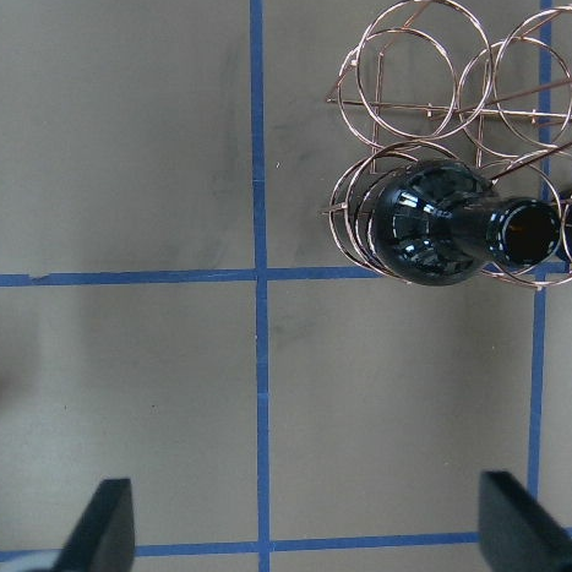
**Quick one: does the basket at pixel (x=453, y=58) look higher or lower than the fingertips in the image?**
In the image, the basket at pixel (x=453, y=58) appears higher than the fingertips.

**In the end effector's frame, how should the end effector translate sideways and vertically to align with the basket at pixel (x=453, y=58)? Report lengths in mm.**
It's 145 millimeters right and 209 millimeters up in the gripper's frame.

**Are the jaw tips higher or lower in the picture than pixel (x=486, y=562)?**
In the picture, the jaw tips appear higher than pixel (x=486, y=562).

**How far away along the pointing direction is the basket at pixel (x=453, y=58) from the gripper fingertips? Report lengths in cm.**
Roughly 32.2 centimeters ahead of the tips.

